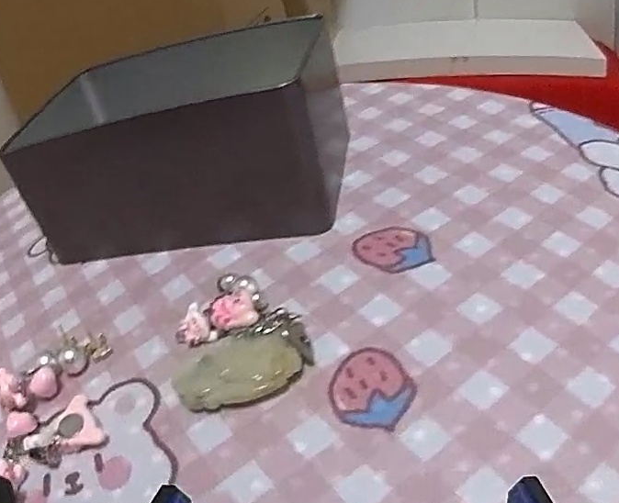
1. How far does the camera sit from the spot at (177, 163)? In centimetres, please.
22.4 centimeters
2. How far away from the viewer does the spot at (557, 153) sit? In centimetres, please.
25.4 centimeters
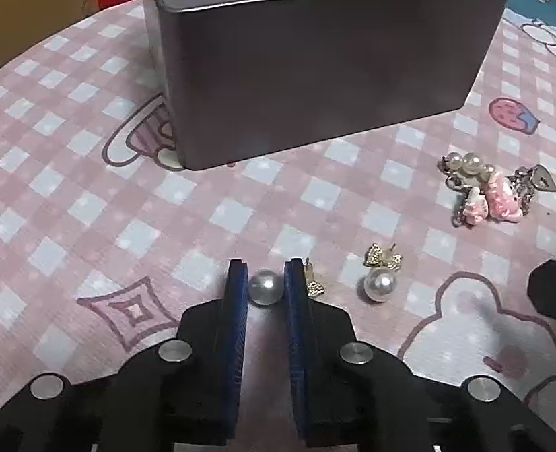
3. How far does the camera sit from the spot at (507, 140)? In centimetres, please.
17.9 centimeters
4. How far away from the viewer does the spot at (198, 15) sit? In centimetres, please.
10.2 centimeters
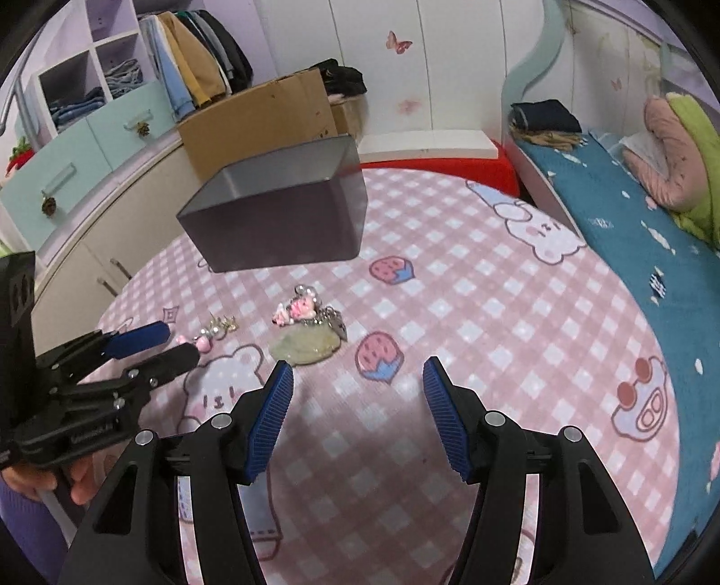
5. How far does the camera sit from the spot at (402, 216)? In centimetres, please.
23.0 centimeters
6. How far away from the viewer does the spot at (296, 235) sit? In centimetres, please.
19.4 centimeters
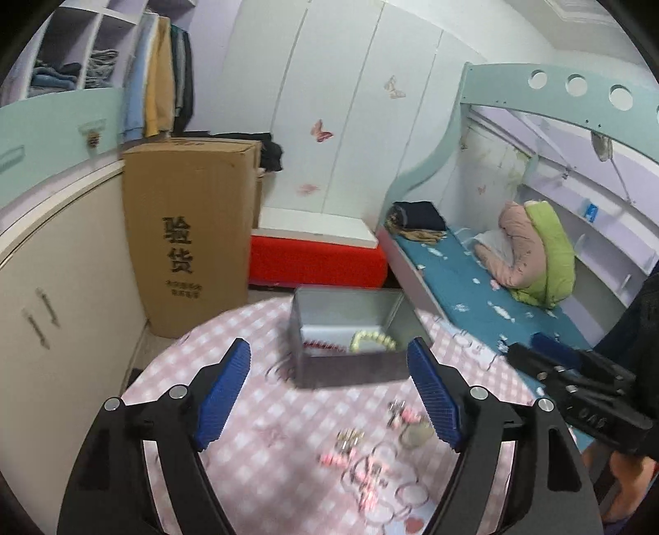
7. How far does the camera sit from the spot at (237, 325)? In centimetres, please.
30.4 centimeters
8. How far away from the viewer does the spot at (375, 156) sit? In centimetres, please.
139.6 centimeters
